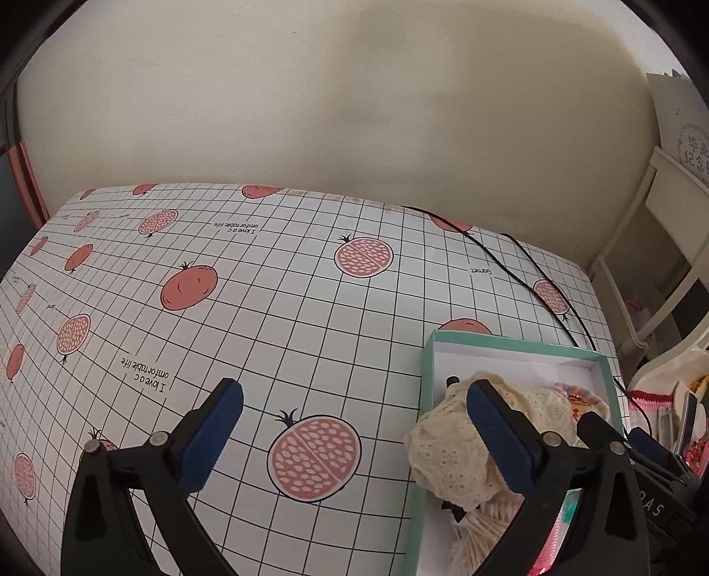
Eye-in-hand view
camera-to-pixel (243, 293) distance (meters): 0.258
pixel (387, 480) compared to pixel (306, 267), nearer: pixel (387, 480)
viewer distance to pixel (406, 253) (meters): 0.314
pixel (210, 316) vs pixel (480, 289) farther: pixel (480, 289)
pixel (161, 357) camera range (meters): 0.204
